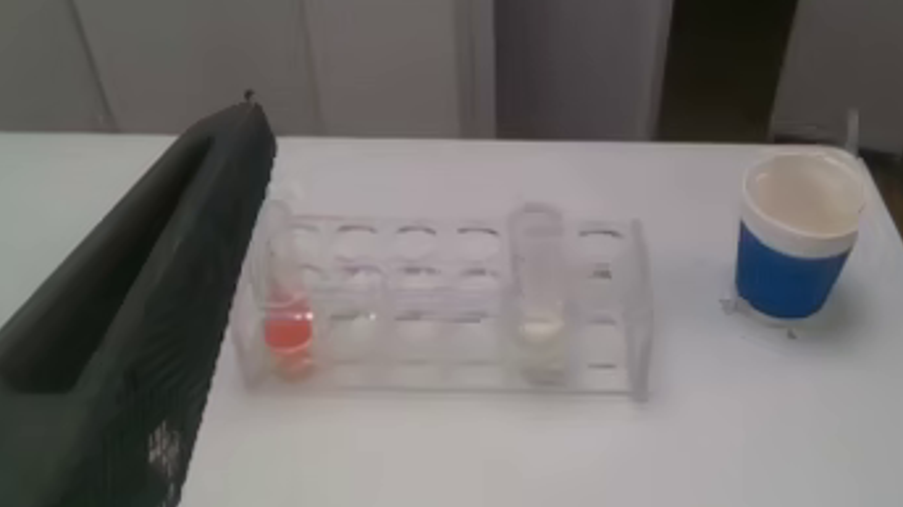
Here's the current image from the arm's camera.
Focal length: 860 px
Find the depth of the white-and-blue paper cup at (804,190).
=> About 0.514 meters.
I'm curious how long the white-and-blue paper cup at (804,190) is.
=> Maybe 0.104 meters.
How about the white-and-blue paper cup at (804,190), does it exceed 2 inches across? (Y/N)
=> Y
